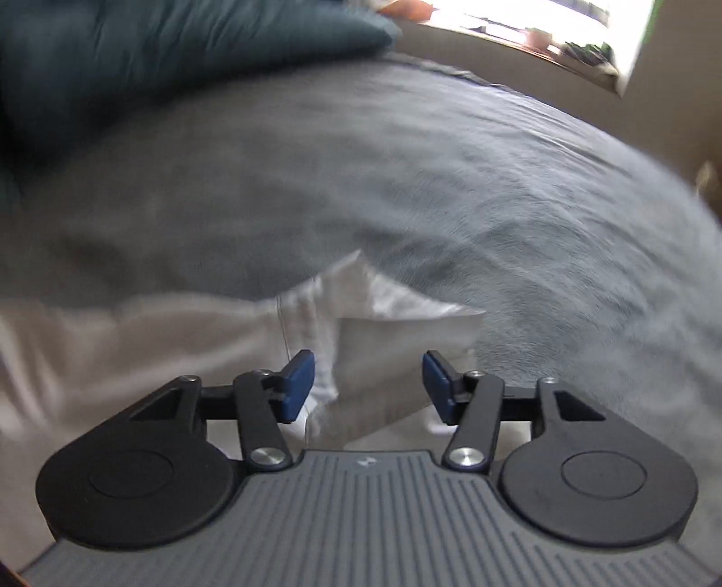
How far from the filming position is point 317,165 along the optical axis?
42.4 cm

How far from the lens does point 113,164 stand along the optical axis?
0.406m

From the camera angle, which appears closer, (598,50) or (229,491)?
(229,491)

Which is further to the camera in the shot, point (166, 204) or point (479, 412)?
point (166, 204)

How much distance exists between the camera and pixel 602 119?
1.278 metres

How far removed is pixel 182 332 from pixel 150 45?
1.954 feet

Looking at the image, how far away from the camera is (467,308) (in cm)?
28.5

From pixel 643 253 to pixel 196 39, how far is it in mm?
912

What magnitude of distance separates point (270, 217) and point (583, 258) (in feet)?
1.229

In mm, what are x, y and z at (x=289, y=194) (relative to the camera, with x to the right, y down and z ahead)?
(-87, -97, 374)

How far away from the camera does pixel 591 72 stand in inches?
49.13

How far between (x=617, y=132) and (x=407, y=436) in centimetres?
187.3

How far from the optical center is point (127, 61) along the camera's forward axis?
40.8 cm

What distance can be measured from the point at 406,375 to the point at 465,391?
136 mm

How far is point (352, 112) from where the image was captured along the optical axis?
569 millimetres

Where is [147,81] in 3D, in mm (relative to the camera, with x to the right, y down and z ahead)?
(-430, -389, 477)

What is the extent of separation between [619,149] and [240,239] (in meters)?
1.094

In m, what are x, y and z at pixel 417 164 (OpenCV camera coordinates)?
(0.072, -0.161, 0.452)

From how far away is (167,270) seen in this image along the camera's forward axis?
28.3 centimetres

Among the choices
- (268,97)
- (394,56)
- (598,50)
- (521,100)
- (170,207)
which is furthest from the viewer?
(598,50)

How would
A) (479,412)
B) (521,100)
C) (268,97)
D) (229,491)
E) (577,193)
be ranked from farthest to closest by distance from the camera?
1. (521,100)
2. (268,97)
3. (577,193)
4. (479,412)
5. (229,491)

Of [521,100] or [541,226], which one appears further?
[521,100]

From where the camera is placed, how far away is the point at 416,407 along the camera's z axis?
0.207 m
